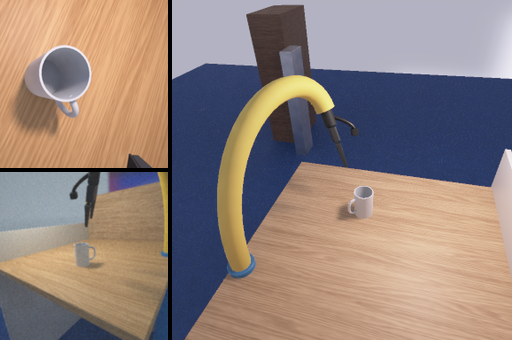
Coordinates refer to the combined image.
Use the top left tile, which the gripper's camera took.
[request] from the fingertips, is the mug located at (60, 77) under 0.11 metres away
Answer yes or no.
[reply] No.
